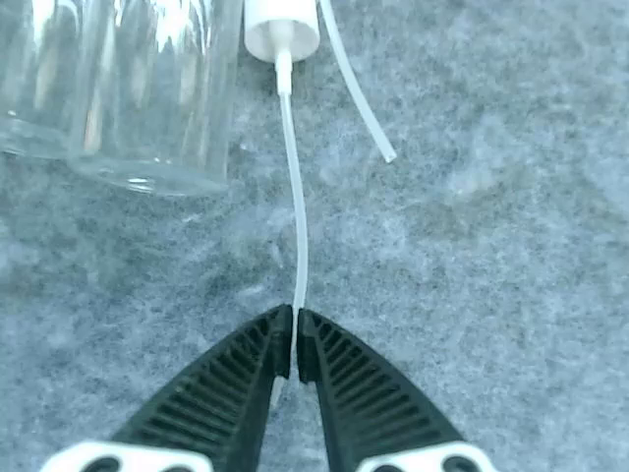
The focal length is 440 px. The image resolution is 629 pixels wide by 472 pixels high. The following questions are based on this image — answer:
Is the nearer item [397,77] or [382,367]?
[382,367]

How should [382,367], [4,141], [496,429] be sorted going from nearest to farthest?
[382,367], [496,429], [4,141]

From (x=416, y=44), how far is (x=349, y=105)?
0.030m

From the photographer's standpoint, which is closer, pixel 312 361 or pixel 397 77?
pixel 312 361

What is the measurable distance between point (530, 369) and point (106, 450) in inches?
4.33

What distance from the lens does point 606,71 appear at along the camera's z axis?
0.459ft

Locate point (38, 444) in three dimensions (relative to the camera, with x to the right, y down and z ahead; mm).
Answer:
(-88, 64, 134)

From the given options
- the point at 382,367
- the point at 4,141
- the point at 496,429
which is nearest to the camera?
the point at 382,367

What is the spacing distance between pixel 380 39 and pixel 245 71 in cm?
4.6

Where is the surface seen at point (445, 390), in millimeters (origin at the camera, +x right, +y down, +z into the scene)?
(35, 45, 129)

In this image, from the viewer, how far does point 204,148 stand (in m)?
0.143

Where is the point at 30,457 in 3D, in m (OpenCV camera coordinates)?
(-0.090, 0.068, 0.134)

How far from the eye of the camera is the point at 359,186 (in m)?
0.140

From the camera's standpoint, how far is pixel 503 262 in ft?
0.437

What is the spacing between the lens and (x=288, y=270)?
137mm

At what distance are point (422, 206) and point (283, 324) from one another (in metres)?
0.057

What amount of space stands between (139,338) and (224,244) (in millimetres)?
39

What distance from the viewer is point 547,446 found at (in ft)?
0.409

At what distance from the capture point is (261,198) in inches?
5.54

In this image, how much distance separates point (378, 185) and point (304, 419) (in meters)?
0.074

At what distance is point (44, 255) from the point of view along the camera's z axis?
0.470 ft

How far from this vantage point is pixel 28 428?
135 mm
